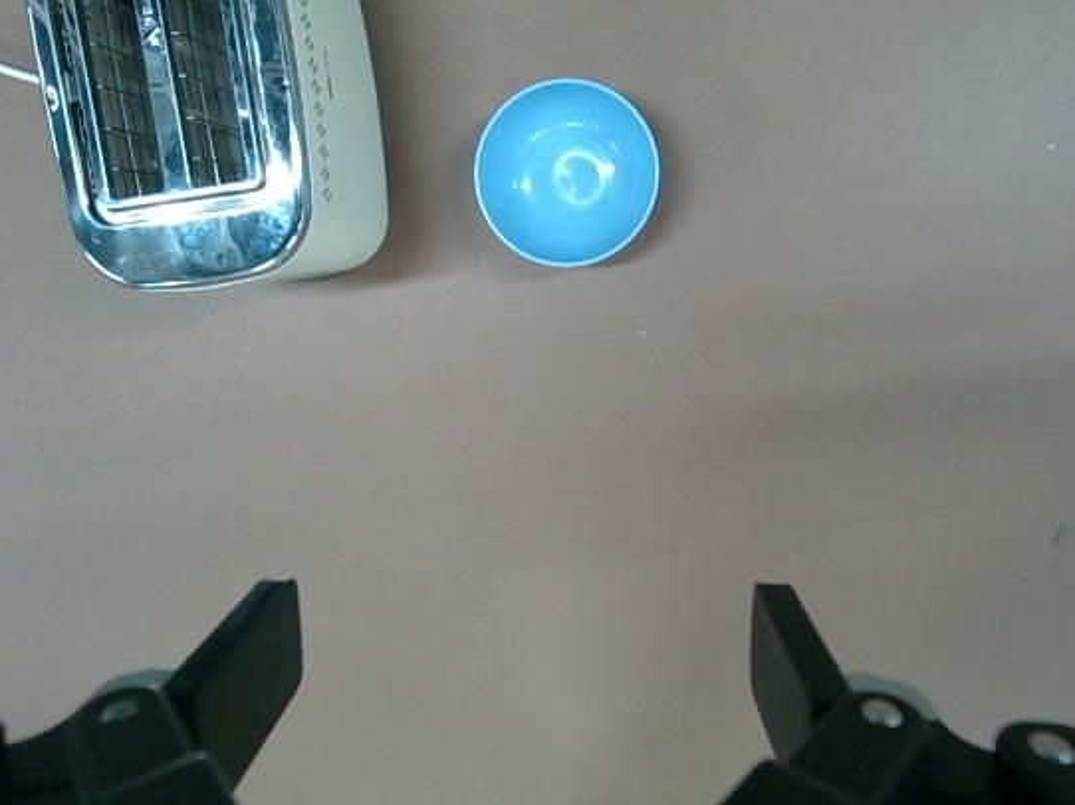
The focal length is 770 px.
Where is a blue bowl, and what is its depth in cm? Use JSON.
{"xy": [564, 157], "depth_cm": 59.1}
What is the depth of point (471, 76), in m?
0.61
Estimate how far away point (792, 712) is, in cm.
12.1
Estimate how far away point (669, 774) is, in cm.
65.9
